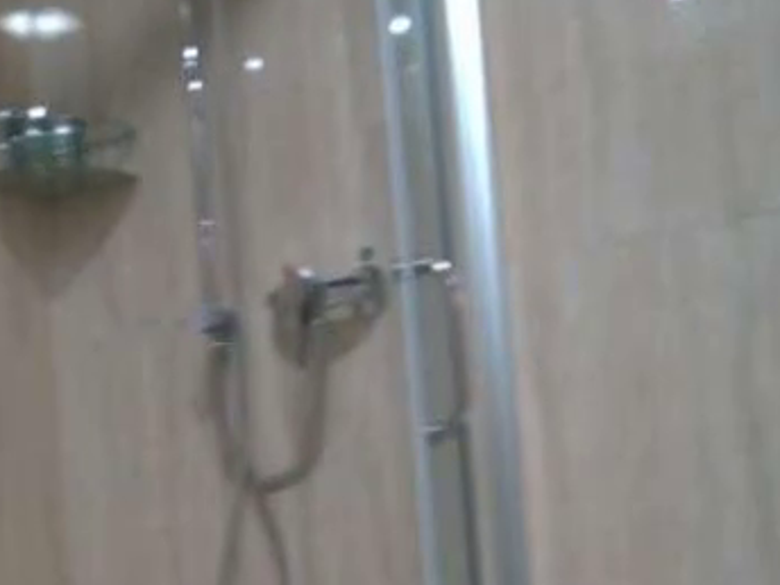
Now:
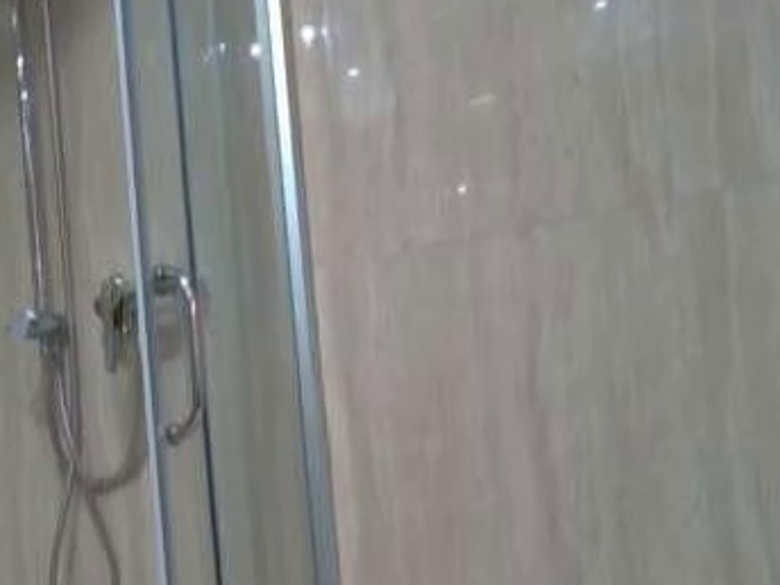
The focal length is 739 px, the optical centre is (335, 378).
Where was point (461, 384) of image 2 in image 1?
[664, 382]
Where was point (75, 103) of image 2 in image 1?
[241, 91]
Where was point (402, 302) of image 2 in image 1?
[598, 297]
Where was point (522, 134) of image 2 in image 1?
[736, 120]
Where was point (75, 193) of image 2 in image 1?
[241, 184]
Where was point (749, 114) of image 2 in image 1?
out of view
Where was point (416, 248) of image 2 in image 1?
[614, 240]
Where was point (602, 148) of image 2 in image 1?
out of view
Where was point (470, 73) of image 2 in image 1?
[677, 56]
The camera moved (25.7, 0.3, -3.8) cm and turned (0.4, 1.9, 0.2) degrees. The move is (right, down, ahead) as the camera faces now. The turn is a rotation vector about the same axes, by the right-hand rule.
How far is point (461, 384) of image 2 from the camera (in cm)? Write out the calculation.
In image 1: (664, 382)
Lens distortion: small
With the camera's turn undone = (664, 382) rotated by (-0.4, -1.9, -0.2) degrees = (635, 386)
Shift in x = 635 - 461 = 174 px
Pixels from centre = 635 - 335 = 300 px
Depth = (focal length * move right - pixels from centre * move ahead) / shift = (739 * 25.7 - 300 * (-3.8)) / 174 = (18992.3 - (-1140)) / 174 = 20132.3 / 174 = 115.7 cm
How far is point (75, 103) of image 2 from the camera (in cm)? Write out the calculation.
In image 1: (241, 91)
Lens distortion: small, but non-square pixels can throw off triangulation
Estimated depth: about 131.5 cm
